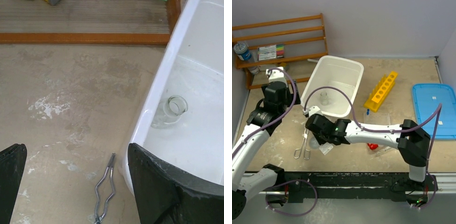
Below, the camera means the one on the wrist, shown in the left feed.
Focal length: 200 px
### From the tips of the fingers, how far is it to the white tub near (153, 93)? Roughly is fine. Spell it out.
Eleven centimetres.

